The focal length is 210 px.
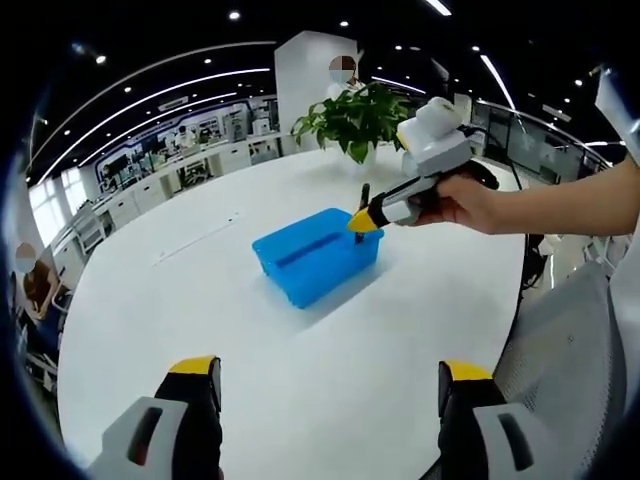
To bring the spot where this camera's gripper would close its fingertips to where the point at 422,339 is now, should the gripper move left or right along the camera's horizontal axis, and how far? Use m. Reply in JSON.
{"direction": "right", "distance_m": 0.105}

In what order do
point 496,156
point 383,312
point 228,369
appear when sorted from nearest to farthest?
1. point 228,369
2. point 383,312
3. point 496,156

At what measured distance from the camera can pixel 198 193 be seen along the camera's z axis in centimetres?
70.1

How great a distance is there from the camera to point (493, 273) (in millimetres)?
292

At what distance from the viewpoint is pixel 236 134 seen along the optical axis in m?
2.307

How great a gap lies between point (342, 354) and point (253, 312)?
0.435ft

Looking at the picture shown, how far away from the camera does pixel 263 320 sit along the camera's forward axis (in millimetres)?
257

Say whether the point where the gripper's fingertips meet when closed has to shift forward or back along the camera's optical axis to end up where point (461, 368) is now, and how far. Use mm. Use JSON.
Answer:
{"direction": "back", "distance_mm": 34}

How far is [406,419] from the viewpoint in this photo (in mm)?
151

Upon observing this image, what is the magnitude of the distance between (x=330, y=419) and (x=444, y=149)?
0.281 m

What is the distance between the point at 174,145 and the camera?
318.4 centimetres

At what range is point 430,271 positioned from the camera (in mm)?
310

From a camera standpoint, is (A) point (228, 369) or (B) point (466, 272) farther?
(B) point (466, 272)

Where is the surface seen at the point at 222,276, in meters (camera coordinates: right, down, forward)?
(-0.184, 0.033, 0.324)

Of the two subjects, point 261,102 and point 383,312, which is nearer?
point 383,312

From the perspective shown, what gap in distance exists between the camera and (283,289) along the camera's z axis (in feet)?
0.880

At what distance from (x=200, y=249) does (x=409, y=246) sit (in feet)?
1.389

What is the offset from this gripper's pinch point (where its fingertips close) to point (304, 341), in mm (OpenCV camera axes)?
(-35, 40, 116)

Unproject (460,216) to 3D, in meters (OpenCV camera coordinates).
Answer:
(0.155, -0.049, 0.216)

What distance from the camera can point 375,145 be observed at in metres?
0.577

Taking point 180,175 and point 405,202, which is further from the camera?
point 180,175

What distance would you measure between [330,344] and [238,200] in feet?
1.727

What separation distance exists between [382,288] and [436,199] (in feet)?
0.464

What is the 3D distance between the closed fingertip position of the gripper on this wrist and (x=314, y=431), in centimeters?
11.4

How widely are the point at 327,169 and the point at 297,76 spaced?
2.389 m

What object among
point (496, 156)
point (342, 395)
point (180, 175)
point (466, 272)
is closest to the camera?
point (342, 395)

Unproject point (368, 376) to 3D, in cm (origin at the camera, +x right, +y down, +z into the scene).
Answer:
(3.9, 12.6, 19.4)
